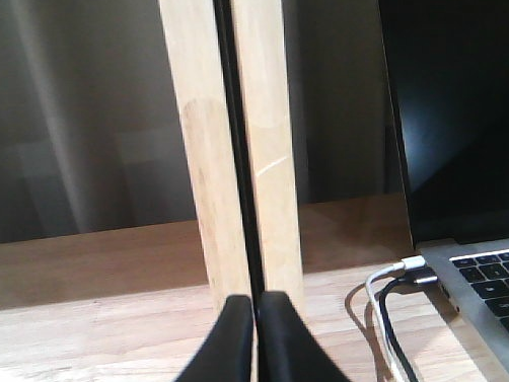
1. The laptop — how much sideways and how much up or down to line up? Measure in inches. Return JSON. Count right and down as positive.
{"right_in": 8, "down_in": -1}
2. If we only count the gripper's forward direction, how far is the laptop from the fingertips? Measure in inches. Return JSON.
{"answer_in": 13}
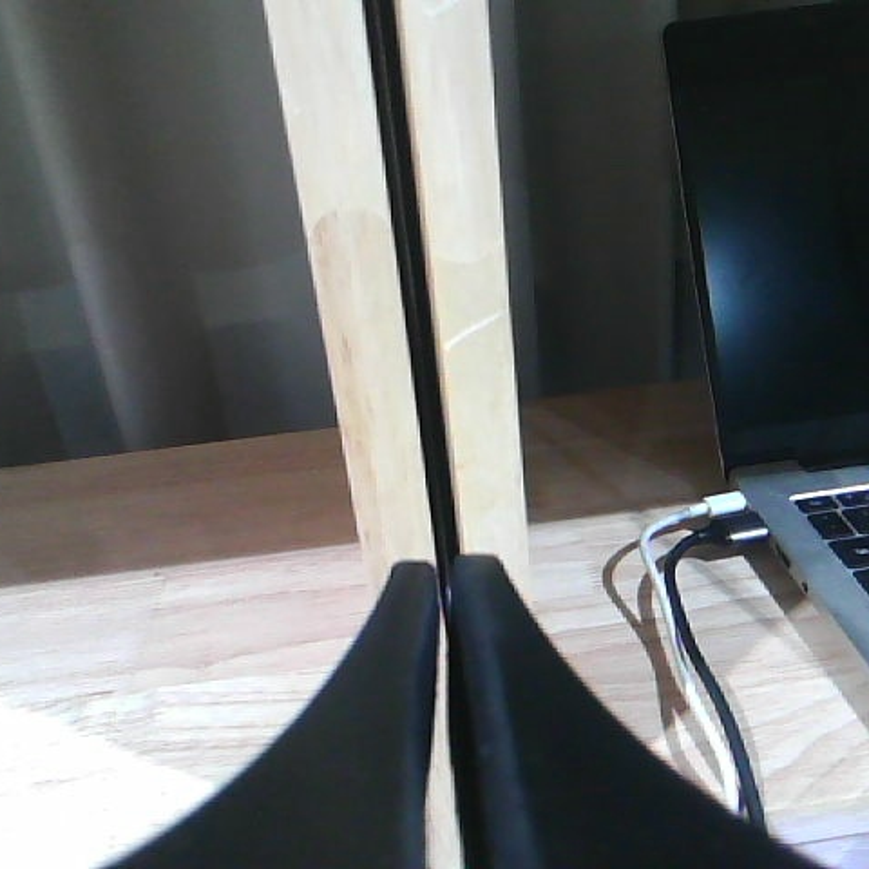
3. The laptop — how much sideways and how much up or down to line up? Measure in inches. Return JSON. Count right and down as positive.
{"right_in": 8, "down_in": -1}
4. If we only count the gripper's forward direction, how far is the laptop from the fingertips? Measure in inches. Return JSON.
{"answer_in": 13}
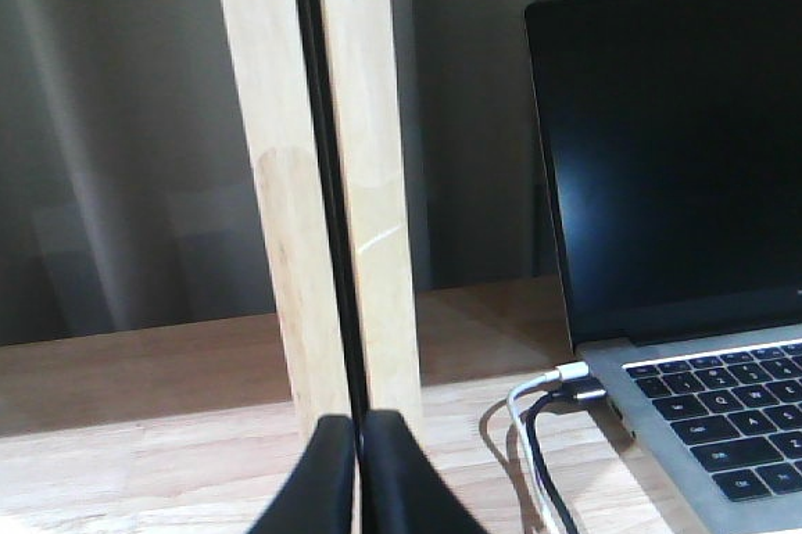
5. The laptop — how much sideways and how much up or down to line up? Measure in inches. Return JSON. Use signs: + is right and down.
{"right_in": 8, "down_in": -1}
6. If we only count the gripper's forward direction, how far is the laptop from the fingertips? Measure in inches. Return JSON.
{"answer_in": 13}
